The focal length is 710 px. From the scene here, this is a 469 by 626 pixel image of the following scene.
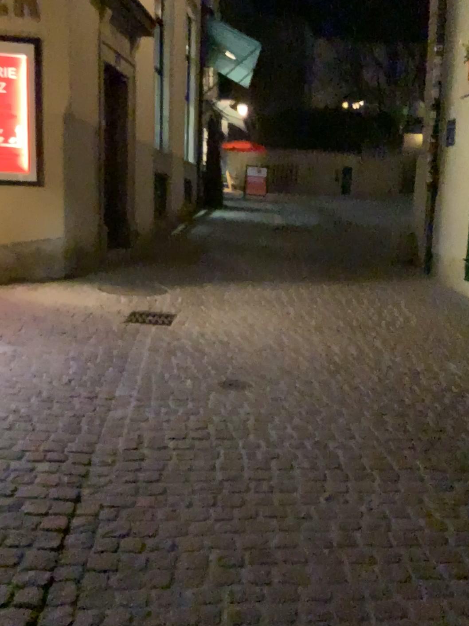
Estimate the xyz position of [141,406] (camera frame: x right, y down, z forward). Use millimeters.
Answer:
(-481, 484, 3661)

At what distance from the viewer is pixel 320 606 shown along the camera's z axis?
6.79 ft

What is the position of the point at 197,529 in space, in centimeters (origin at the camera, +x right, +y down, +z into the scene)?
(-13, 76, 249)

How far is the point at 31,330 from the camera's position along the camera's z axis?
494cm

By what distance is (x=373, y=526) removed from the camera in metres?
2.53

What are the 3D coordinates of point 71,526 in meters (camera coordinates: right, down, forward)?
(-0.57, 0.75, 2.48)

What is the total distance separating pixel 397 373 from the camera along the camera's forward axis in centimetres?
435

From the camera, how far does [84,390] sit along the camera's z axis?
3.85 meters

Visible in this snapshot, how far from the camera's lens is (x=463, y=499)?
274cm

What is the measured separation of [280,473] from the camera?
116 inches

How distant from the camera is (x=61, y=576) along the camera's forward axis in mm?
2189

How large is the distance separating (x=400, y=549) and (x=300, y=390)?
166cm

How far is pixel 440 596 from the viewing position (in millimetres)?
2125

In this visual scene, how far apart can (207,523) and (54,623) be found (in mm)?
703
